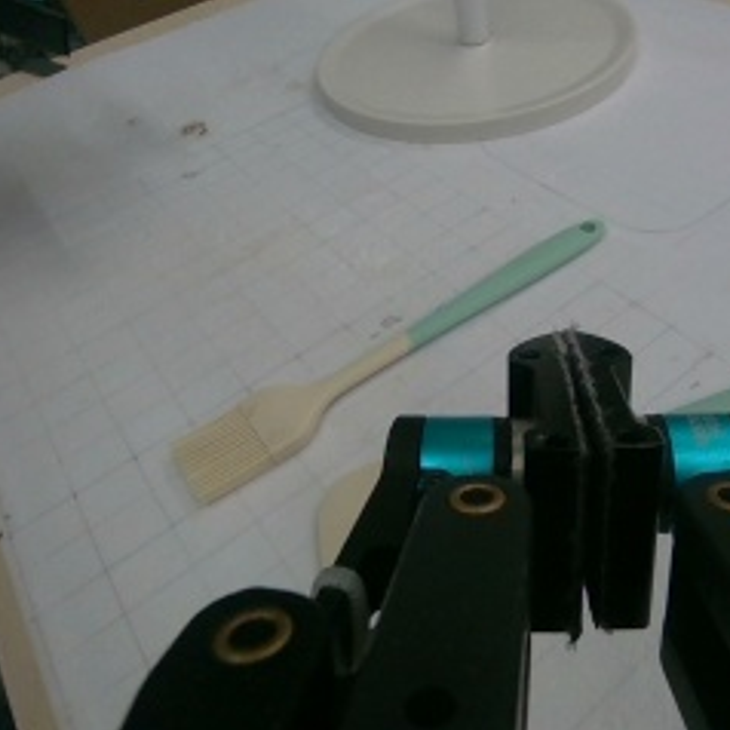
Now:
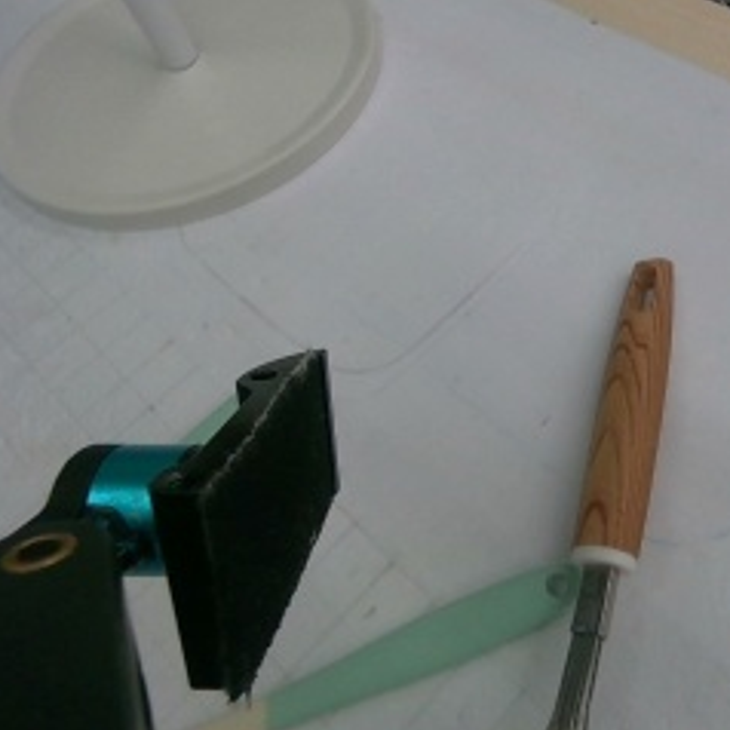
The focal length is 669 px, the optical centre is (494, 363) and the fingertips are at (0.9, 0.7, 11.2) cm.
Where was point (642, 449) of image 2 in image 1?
out of view
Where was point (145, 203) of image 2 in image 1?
[457, 120]
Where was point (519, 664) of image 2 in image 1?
out of view
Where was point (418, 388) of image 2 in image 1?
[711, 243]
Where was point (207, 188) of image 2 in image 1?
[508, 112]
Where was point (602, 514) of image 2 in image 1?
out of view
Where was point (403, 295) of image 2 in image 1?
[684, 188]
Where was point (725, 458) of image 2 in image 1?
out of view
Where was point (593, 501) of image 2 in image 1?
out of view
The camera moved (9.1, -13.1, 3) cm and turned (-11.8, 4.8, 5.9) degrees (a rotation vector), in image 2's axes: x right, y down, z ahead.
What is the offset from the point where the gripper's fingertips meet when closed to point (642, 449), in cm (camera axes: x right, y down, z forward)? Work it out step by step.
Match in image 1: out of view, so can't triangulate
Estimated depth ≈ 21.1 cm
Right of the camera = (x - centre x) × depth / focal length = (642 - 494) × 21.1 / 669 = 4.7 cm
Down from the camera = (y - centre y) × depth / focal length = (449 - 363) × 21.1 / 669 = 2.7 cm
From the fingertips = (right, down, depth) - fingertips = (4.7, 2.7, 21.1) - (0.9, 0.7, 11.2) = (3.8, 2.0, 9.9) cm
Would the fingertips close on that exact spot? no
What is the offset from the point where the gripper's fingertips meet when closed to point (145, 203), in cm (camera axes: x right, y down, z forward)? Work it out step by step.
Match in image 1: (457, 120)
Lens distortion: small
Without the rotation = (457, 120) rotated by (11.8, -4.8, -5.9) degrees = (358, -46)
Shift in y = -46 - 203 = -249 px
Pixels from centre = -46 - 363 = -409 px
Depth = (focal length × move down - pixels from centre × move ahead) / shift = (669 × (-13.1) - (-409) × 3) / (-249) = (-8763.9 - (-1227)) / (-249) = -7536.9 / (-249) = 30.3 cm
Right of the camera ≈ -16.0 cm
Down from the camera ≈ -7.3 cm
From the fingertips = (right, down, depth) - fingertips = (-16.0, -7.3, 30.3) - (0.9, 0.7, 11.2) = (-16.9, -8.0, 19.1) cm
Would the fingertips close on that exact spot? no
